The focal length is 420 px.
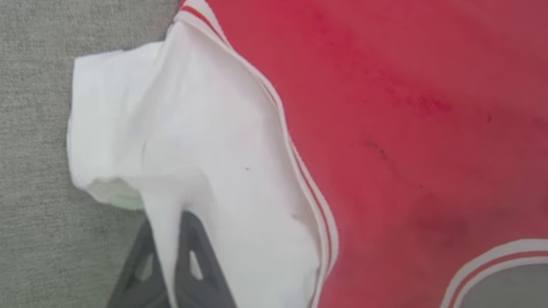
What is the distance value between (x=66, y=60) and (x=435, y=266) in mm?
208

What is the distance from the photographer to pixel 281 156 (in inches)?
7.20

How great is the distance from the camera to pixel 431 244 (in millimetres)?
235

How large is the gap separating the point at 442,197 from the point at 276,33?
122 mm

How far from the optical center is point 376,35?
0.245m

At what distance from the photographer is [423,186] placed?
9.20 inches

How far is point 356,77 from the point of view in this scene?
23.1 cm

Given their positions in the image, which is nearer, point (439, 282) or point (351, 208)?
point (351, 208)

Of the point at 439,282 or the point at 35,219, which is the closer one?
the point at 35,219

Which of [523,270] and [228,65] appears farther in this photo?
[523,270]

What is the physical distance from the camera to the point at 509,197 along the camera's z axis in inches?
10.68

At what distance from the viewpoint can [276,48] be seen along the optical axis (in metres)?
0.210

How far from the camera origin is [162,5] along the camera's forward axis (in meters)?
0.185

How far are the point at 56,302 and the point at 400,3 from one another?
23.9cm

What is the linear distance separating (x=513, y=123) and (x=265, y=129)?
18.2 centimetres

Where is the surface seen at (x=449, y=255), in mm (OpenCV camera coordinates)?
(94, 56, 242)

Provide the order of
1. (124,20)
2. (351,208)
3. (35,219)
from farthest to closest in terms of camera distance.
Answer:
(351,208) → (124,20) → (35,219)

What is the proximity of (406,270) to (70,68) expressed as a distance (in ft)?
0.613

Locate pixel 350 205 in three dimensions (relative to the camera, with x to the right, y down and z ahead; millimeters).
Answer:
(35, 25, 206)

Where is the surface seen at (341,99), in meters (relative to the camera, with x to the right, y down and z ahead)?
(0.032, -0.027, 0.222)

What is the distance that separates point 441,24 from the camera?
27.6 centimetres

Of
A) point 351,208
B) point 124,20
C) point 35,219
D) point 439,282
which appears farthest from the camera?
point 439,282

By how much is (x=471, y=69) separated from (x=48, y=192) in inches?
9.80
